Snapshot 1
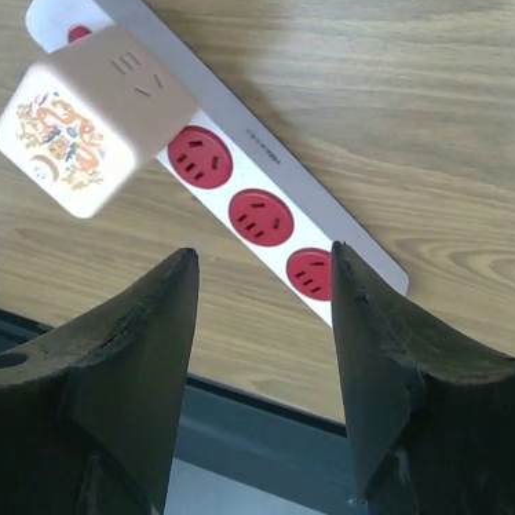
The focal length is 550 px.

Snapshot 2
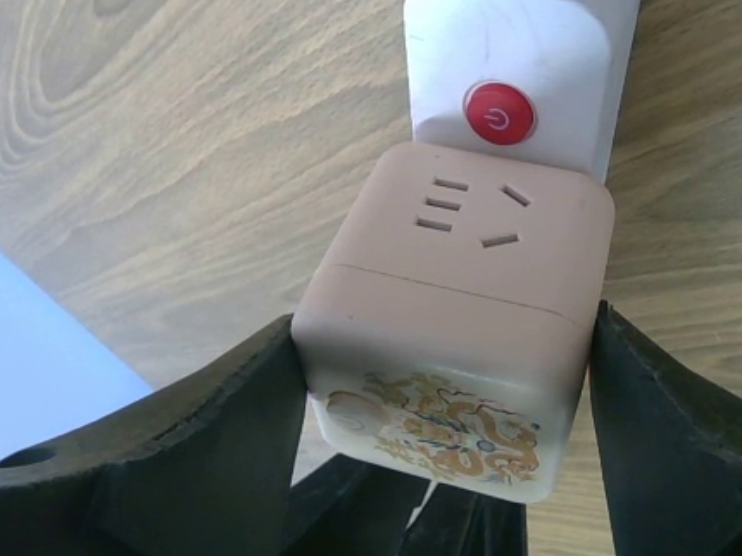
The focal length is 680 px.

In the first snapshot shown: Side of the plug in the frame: left.
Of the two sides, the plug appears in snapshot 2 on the right.
